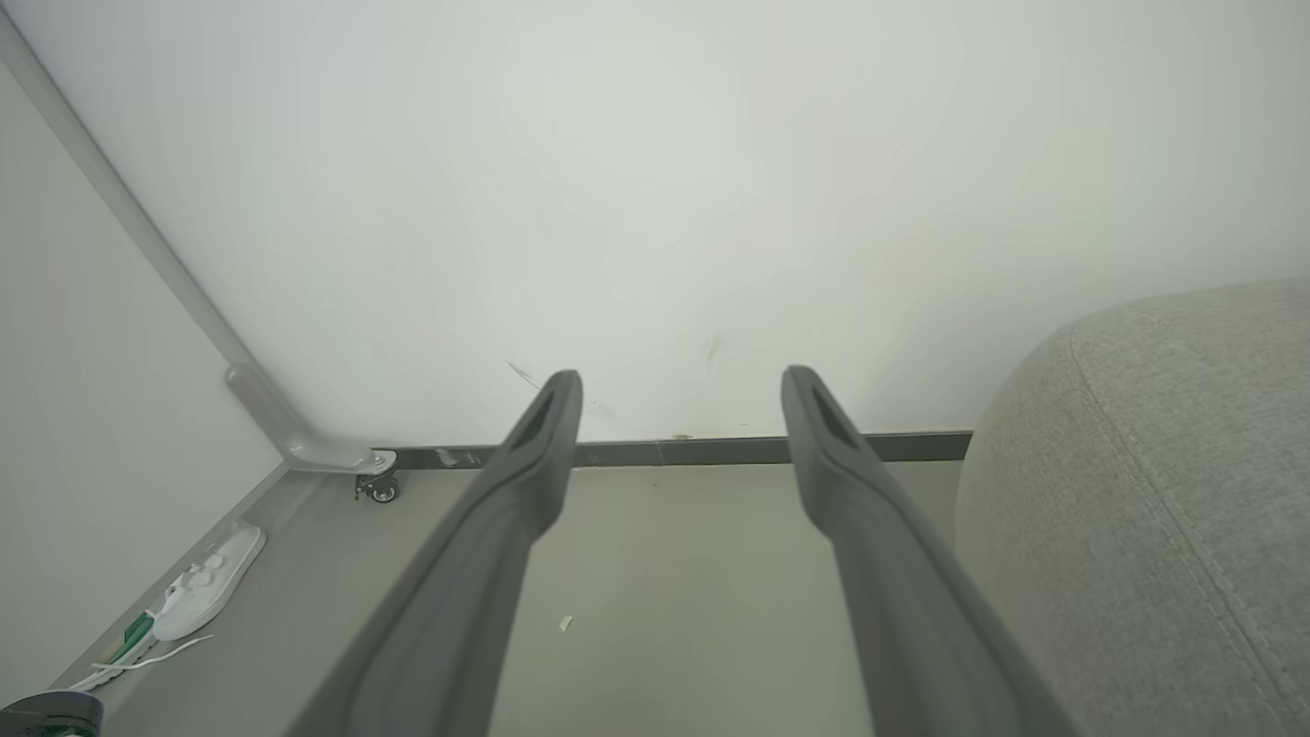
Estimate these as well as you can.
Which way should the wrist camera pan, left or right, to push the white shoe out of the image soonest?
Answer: right
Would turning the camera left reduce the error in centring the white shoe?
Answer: yes
